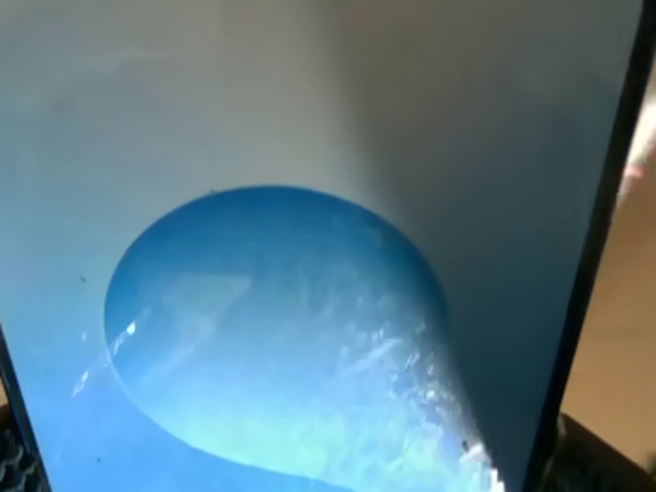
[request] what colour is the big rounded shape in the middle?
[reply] blue, paler toward the bottom
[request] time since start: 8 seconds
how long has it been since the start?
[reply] it's been 8 seconds since the start.
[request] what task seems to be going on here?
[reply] can't tell from this view
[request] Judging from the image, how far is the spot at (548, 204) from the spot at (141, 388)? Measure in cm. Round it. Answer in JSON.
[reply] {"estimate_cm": 6}
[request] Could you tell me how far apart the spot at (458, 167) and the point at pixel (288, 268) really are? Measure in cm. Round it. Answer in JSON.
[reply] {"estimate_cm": 2}
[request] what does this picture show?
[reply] a close-up of a pale, dark-edged panel with a big glossy rounded shape on it and bright glints near the bottom.
